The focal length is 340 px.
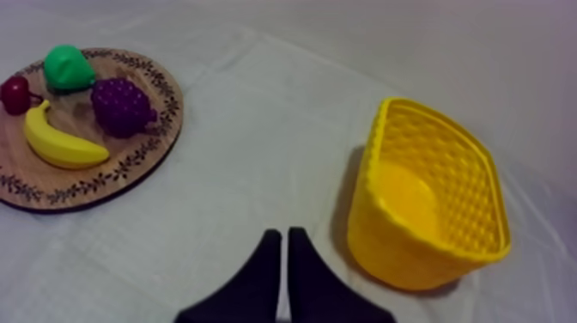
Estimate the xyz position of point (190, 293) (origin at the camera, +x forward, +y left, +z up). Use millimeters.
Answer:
(270, 96, -116)

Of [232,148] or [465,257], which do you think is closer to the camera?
[465,257]

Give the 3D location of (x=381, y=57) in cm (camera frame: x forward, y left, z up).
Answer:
(61.3, -16.2, 20.3)

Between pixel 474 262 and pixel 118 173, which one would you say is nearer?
pixel 474 262

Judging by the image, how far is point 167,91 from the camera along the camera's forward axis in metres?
0.419

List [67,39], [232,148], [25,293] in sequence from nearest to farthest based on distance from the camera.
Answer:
[25,293]
[232,148]
[67,39]

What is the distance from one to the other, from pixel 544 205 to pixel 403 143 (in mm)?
394

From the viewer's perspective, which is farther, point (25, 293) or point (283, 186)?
point (283, 186)

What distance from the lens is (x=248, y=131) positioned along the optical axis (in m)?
0.427

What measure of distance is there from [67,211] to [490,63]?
0.709 m

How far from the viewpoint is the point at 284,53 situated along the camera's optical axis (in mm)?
591

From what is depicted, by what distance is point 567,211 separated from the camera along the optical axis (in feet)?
1.867

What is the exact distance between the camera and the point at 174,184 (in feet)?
1.122

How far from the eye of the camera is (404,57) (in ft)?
1.969

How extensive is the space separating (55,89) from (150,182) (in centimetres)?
22.4

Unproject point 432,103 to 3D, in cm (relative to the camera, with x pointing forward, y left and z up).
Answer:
(63.0, -27.1, 11.9)

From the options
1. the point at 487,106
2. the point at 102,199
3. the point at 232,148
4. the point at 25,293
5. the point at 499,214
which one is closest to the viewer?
the point at 25,293

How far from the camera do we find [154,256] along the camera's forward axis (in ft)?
0.927

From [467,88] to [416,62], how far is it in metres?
0.119

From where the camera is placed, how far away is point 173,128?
37.9 centimetres

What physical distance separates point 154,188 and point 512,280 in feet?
1.600

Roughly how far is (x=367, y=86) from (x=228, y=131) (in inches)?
11.86

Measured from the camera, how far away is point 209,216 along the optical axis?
33.0cm
